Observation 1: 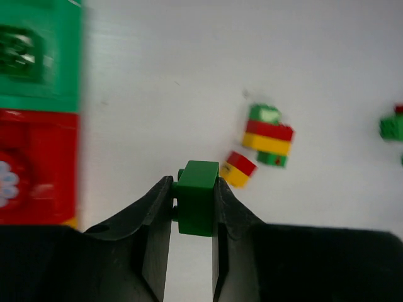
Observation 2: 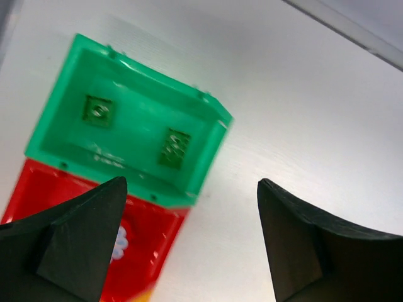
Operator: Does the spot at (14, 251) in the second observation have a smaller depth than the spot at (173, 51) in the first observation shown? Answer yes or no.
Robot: yes
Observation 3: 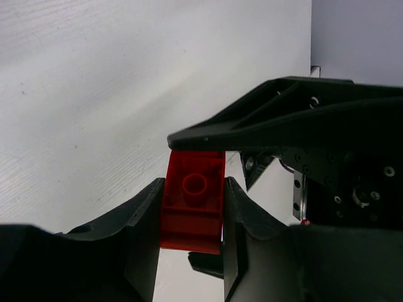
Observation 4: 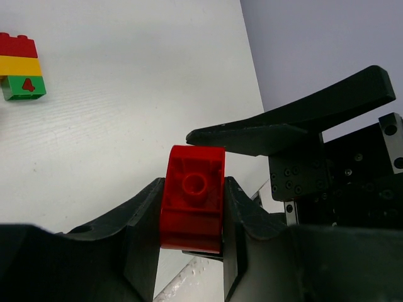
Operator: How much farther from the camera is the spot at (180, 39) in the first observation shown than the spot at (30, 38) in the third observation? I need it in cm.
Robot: 10.4 cm
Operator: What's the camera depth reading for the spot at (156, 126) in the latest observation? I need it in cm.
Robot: approx. 41.5 cm
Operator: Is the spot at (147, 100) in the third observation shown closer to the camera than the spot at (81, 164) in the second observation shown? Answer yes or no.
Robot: no
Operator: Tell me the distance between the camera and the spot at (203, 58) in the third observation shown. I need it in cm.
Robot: approx. 34.9 cm
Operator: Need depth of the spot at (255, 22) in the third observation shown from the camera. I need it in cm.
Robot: approx. 41.4 cm
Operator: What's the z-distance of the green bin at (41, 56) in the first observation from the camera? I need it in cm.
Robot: approx. 25.8 cm
